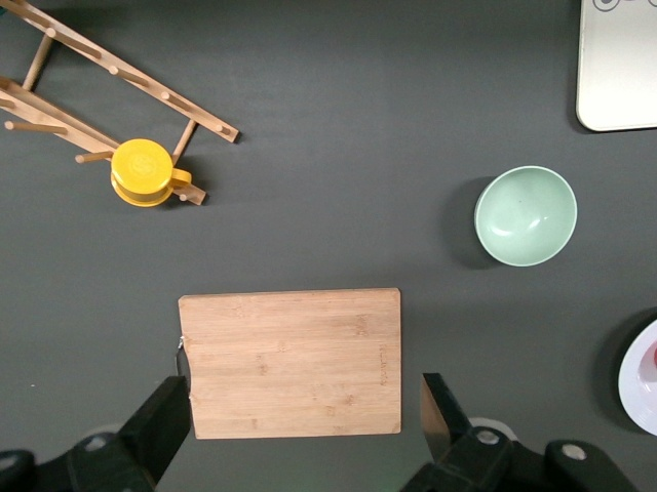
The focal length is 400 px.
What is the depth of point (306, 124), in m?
0.557
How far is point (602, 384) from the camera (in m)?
0.629
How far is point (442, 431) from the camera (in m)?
0.120
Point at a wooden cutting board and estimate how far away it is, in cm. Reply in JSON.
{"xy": [288, 364], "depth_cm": 61.0}
